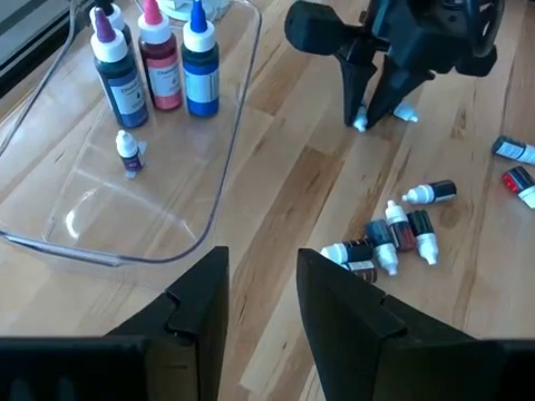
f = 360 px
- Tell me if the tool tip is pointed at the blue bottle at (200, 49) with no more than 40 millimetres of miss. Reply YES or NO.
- NO.
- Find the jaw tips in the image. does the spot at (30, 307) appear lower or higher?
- Lower.
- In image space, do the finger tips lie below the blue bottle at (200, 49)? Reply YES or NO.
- YES.
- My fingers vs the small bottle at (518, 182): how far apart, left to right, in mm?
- Right by 265 millimetres.
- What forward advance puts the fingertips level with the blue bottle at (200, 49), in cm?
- 24.5 centimetres.
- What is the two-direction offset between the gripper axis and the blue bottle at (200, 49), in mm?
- Left by 42 millimetres, then up by 75 millimetres.
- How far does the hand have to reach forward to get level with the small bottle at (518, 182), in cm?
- 23.9 centimetres.
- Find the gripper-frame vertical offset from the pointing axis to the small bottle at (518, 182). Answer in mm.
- Down by 44 millimetres.
